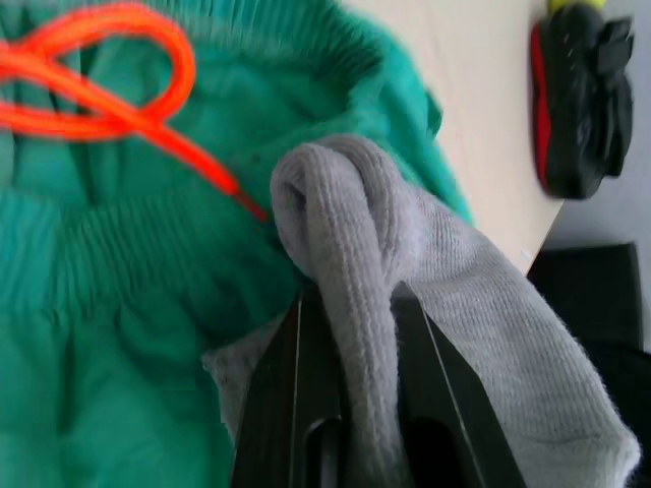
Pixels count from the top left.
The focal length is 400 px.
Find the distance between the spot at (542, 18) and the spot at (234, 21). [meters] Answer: approx. 0.505m
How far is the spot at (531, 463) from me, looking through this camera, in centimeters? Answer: approx. 7.9cm
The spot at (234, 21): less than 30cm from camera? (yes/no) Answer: yes
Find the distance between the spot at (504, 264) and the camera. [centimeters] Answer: approx. 11.4cm
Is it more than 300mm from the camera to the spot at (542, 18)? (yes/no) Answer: yes
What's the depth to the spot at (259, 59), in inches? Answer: approx. 5.0in
